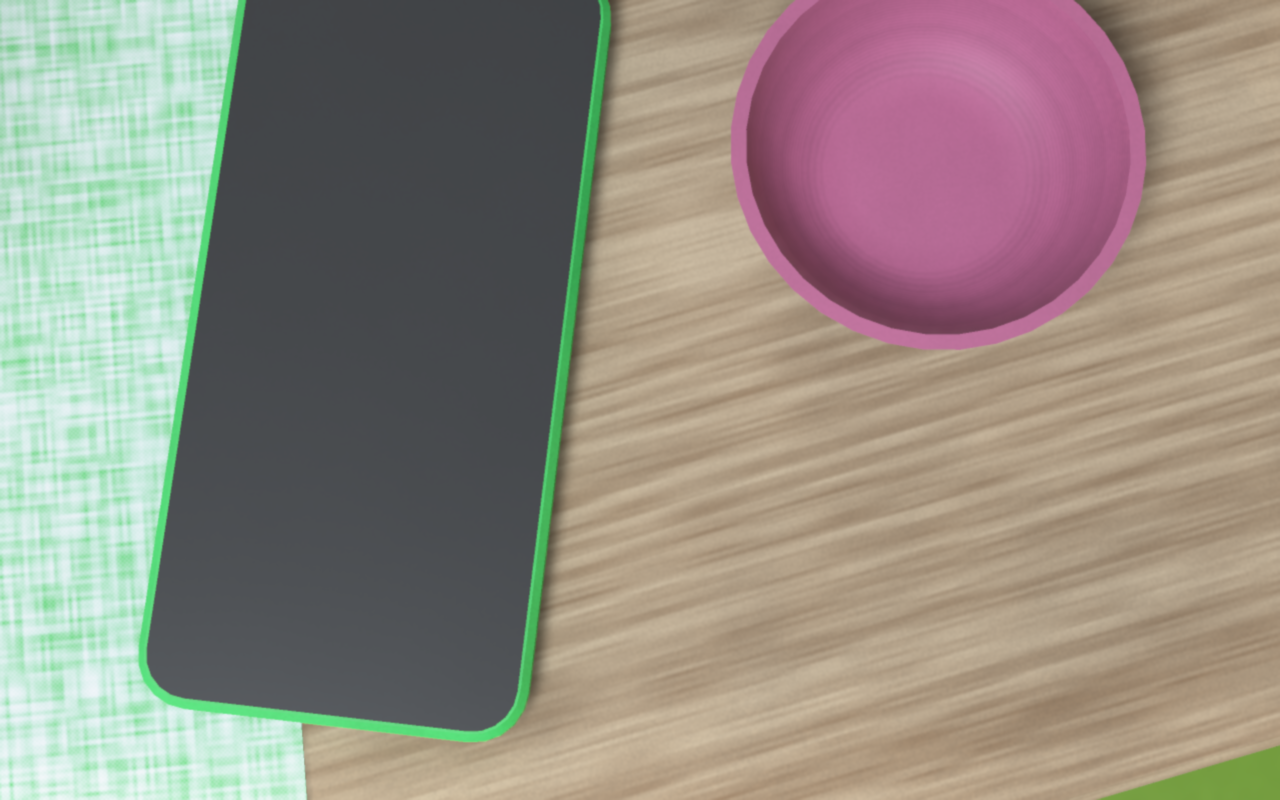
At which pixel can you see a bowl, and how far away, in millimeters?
(938,163), 418 millimeters

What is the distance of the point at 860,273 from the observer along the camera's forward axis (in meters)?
0.413

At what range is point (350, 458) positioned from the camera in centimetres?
40.3

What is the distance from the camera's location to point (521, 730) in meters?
0.403

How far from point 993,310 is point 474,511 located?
10.9 cm

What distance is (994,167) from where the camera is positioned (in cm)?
41.8

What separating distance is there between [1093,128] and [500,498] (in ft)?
0.455

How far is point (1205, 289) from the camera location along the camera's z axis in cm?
41.8

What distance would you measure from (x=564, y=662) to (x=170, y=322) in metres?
0.105

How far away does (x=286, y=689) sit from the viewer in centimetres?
39.6

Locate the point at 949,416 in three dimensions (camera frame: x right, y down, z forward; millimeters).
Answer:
(62, 3, 414)

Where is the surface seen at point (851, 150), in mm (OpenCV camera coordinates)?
(43, -51, 419)

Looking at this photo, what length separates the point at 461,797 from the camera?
0.401 metres

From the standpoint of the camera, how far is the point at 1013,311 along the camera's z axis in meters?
0.400

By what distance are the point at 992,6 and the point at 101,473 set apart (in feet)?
0.661
